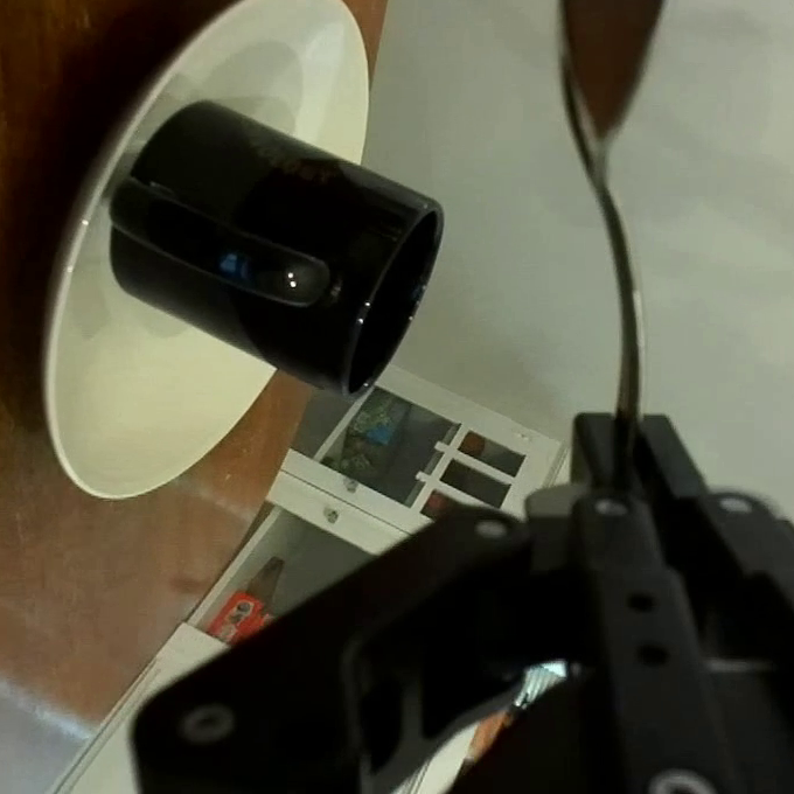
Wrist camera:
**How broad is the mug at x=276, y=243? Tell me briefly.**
Roughly 3.0 inches.

